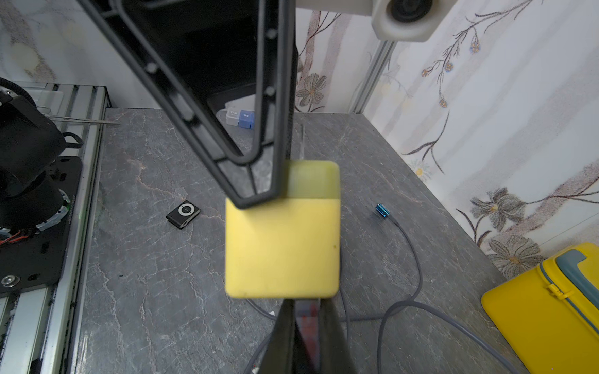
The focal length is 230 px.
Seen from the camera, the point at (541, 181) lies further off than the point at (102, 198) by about 0.095 meters.
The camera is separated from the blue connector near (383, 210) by 0.493 meters.
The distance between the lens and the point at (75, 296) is 0.282 meters.
